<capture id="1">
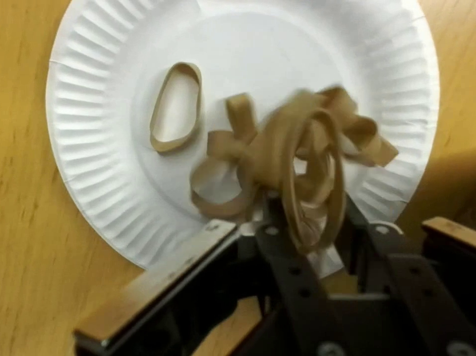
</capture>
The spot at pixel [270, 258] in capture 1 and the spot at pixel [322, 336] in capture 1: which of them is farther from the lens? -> spot at pixel [270, 258] in capture 1
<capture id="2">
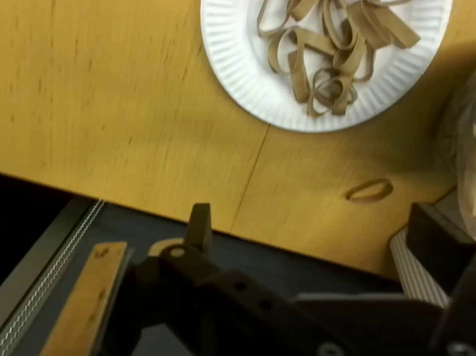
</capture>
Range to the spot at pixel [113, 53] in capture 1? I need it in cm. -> 20.5
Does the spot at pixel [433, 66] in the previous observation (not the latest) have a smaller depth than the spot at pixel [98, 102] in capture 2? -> Yes
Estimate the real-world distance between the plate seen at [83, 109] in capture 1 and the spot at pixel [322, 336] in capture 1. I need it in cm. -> 18.8
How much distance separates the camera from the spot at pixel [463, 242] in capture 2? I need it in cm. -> 12.7
